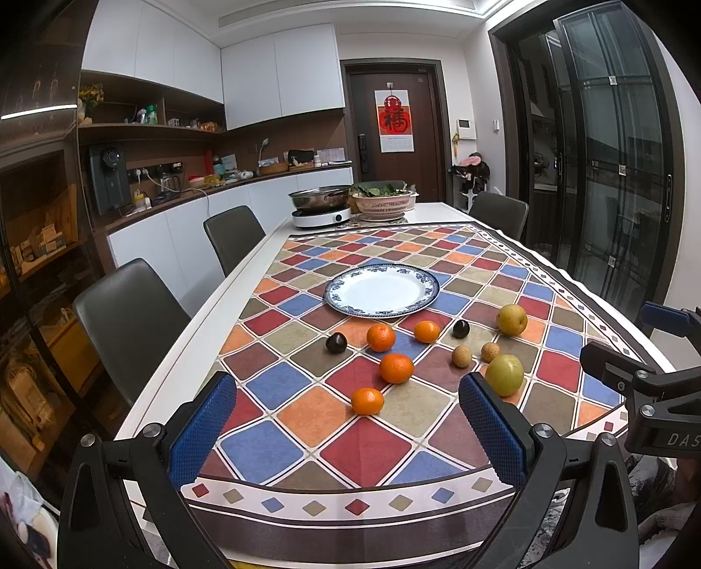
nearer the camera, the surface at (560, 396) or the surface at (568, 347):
the surface at (560, 396)
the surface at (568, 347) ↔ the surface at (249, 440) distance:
45.4 centimetres
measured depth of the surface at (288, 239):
95.4 centimetres
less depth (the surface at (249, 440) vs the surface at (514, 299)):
the surface at (249, 440)
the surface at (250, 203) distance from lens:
205.7 centimetres
